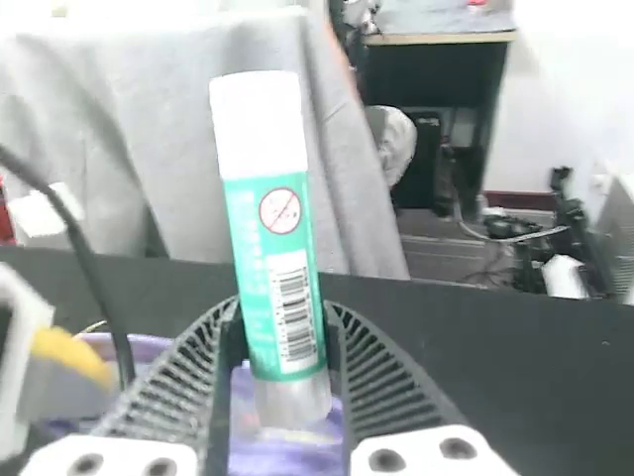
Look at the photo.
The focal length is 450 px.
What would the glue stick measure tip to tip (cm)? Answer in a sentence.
The object referred to as the glue stick is roughly 9 centimeters long.

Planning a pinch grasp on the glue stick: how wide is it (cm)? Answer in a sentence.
The breadth of the glue stick is about 2 centimeters.

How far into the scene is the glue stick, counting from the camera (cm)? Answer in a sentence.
The distance from the camera to the glue stick is 11 centimeters.

